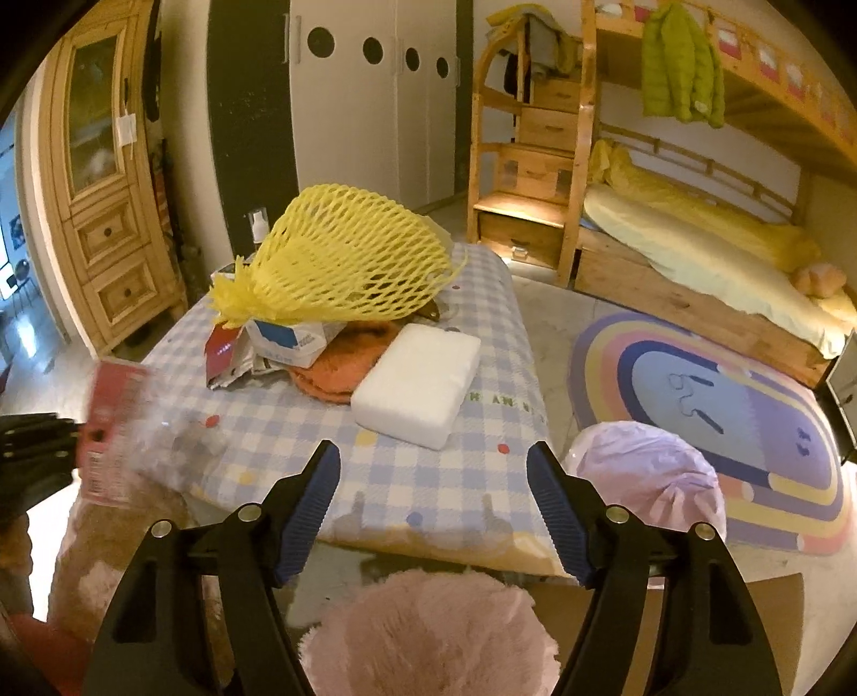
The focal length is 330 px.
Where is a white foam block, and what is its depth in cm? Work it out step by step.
Position in the image: (418, 383)
Endpoints: (375, 364), (463, 401)
Span in the image = √((463 − 375)² + (401 − 364)²) = 95 px
Physical span ≈ 6.9 cm
Distance = focal length × physical span / span in the image = 330 × 6.9 / 95 = 24.0 cm
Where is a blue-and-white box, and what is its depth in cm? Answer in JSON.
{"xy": [290, 338], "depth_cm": 22.3}
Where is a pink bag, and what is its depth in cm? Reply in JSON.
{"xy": [648, 471], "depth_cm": 43.0}
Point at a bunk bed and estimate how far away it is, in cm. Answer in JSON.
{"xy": [697, 252], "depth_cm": 90.4}
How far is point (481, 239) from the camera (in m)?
1.51
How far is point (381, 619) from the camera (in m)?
0.12
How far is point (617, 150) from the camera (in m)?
1.53
